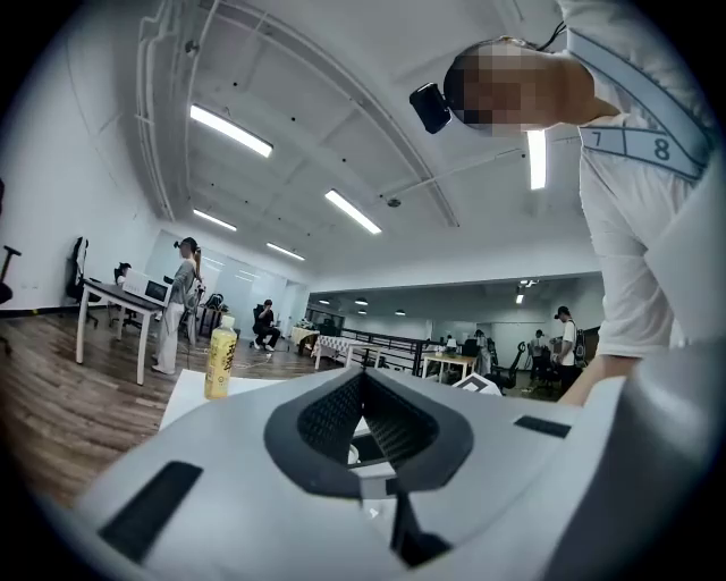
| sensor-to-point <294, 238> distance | 5.7 metres |
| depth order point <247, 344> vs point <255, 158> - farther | point <247, 344> |
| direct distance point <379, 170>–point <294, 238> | 4.1 metres |
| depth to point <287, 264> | 6.0 metres |
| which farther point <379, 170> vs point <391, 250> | point <391, 250> |
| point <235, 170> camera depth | 2.9 metres |
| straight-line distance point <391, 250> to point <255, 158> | 3.7 metres |
